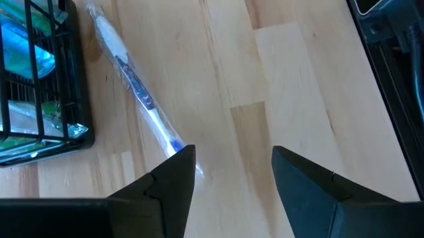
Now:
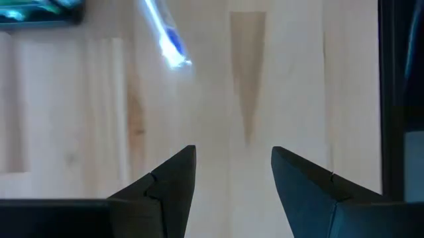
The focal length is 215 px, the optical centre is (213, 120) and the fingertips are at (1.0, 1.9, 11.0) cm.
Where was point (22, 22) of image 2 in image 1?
[41, 159]
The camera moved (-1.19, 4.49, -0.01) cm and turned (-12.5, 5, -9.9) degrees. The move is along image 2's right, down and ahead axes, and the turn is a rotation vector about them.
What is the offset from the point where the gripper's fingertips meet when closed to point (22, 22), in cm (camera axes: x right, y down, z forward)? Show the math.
Same point in image 1: (41, 159)
Lens distortion: small
Without the rotation = (41, 159) rotated by (12.5, -5, 9.9) degrees = (8, 79)
Disparity in y = 79 - 22 = 57 px
Pixels from centre = 79 - 120 = -41 px
Depth = (focal length * move down - pixels from centre * move ahead) / disparity = (215 * 4.49 - (-41) * (-0.01)) / 57 = (965.35 - 0.41) / 57 = 964.94 / 57 = 16.9 cm
Right of the camera ~ -15.2 cm
Down from the camera ~ -7.8 cm
Offset = (right, down, depth) - fingertips = (-15.2, -7.8, 16.9) - (1.0, 1.9, 11.0) = (-16.2, -9.7, 5.9) cm
Between the fingers? no
